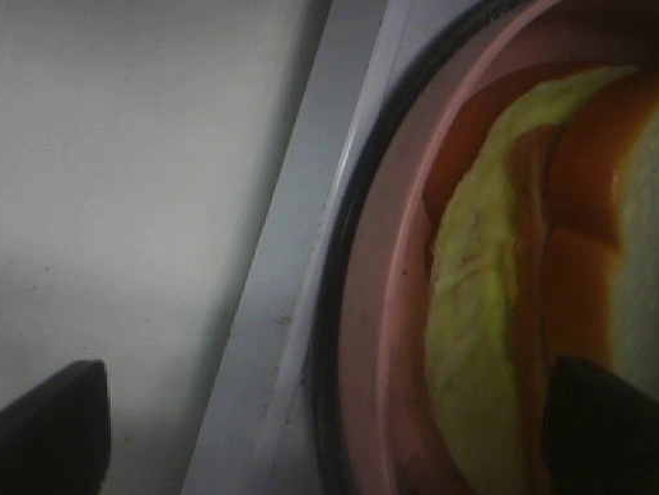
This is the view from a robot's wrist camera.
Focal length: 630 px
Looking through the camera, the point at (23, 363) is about 7.1 in away.
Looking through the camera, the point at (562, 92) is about 7.6 in away.
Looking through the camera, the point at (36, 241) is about 7.0 in away.
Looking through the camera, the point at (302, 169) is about 7.7 in away.
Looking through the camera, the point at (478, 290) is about 7.2 in away.
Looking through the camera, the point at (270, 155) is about 8.7 in away.
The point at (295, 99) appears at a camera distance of 8.8 in.
